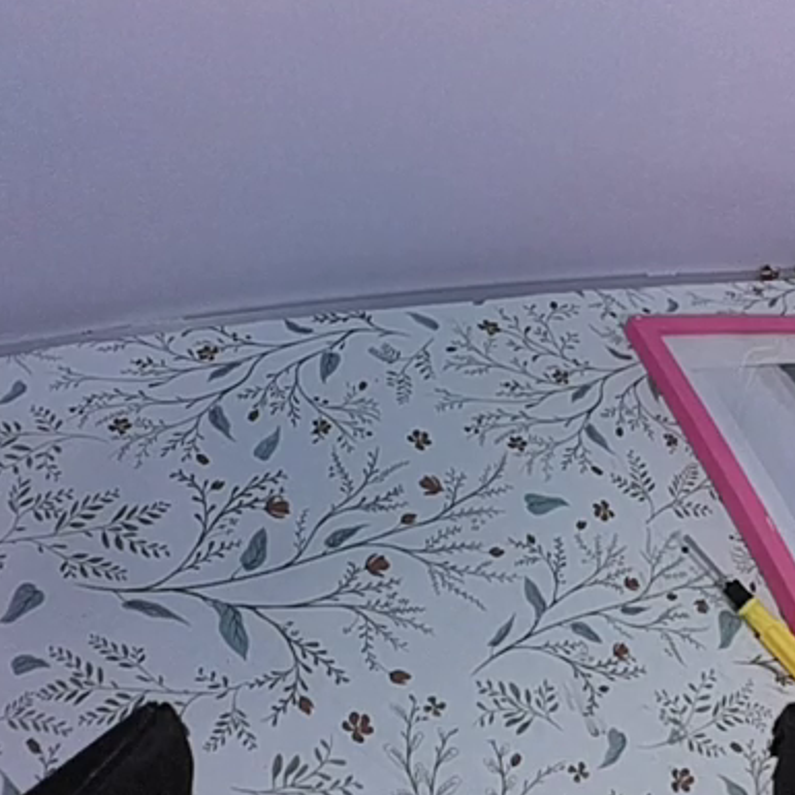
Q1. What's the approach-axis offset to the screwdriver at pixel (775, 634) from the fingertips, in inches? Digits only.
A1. 10.6

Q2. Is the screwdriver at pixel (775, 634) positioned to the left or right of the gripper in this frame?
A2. right

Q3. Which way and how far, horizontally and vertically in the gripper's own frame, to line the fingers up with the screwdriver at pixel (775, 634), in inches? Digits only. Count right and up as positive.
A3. [8.2, -10.0]

